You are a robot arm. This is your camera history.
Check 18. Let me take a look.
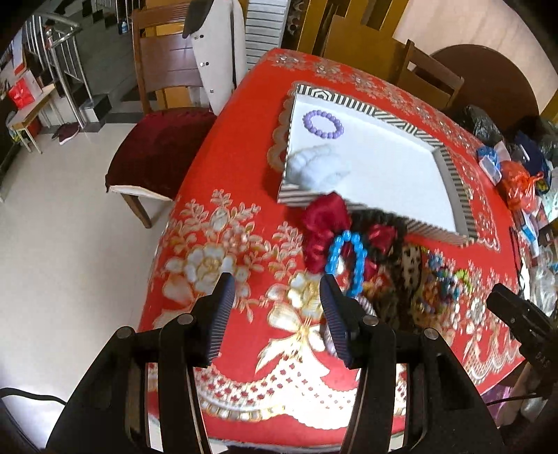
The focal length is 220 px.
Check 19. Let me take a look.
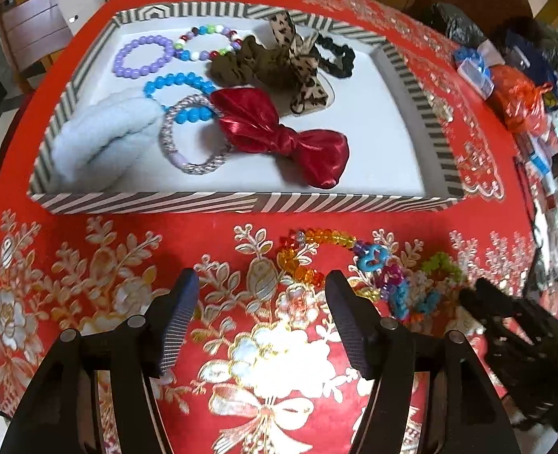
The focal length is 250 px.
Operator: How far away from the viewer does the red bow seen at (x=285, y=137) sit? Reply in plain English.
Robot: From the lens, the red bow seen at (x=285, y=137) is about 0.157 m away.
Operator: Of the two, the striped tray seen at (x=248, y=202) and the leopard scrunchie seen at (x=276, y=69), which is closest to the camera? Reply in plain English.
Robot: Depth-wise, of the striped tray seen at (x=248, y=202) and the leopard scrunchie seen at (x=276, y=69), the nearer is the striped tray.
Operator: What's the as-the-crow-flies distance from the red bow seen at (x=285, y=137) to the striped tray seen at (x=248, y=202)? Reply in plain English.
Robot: The striped tray seen at (x=248, y=202) lies at a distance from the red bow seen at (x=285, y=137) of about 0.054 m.
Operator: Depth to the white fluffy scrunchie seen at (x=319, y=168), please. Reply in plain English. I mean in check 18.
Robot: The distance from the camera to the white fluffy scrunchie seen at (x=319, y=168) is 0.211 m.
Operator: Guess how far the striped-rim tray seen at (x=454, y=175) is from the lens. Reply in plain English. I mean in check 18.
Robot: The striped-rim tray seen at (x=454, y=175) sits 0.301 m from the camera.
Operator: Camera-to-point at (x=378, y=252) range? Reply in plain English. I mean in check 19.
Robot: Along the camera's viewing axis, the point at (x=378, y=252) is 0.173 m out.
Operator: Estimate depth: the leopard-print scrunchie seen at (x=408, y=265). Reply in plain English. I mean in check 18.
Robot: From the lens, the leopard-print scrunchie seen at (x=408, y=265) is about 0.201 m away.
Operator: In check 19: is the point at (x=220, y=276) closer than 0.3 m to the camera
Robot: Yes.
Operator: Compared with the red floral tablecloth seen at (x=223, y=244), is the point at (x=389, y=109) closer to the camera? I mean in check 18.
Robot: No.
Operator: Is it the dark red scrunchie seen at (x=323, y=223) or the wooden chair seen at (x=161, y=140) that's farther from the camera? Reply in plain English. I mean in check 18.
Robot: Between the dark red scrunchie seen at (x=323, y=223) and the wooden chair seen at (x=161, y=140), the more distant from the lens is the wooden chair.
